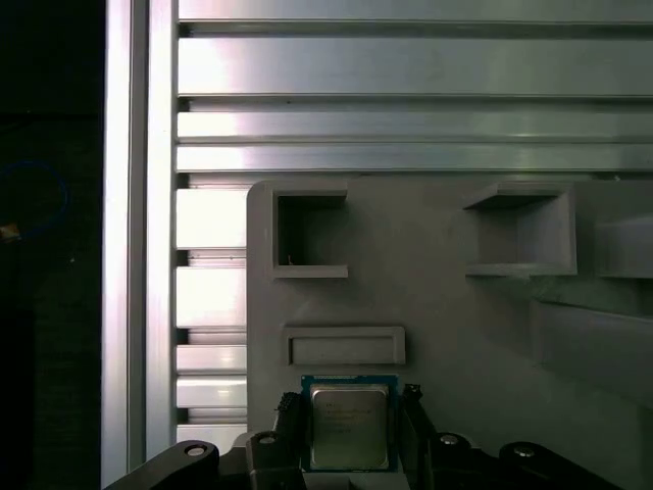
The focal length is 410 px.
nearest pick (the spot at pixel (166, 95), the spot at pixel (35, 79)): the spot at pixel (166, 95)
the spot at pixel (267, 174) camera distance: 21.1 centimetres
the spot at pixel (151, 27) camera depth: 21.2 centimetres
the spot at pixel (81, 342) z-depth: 104.9 centimetres
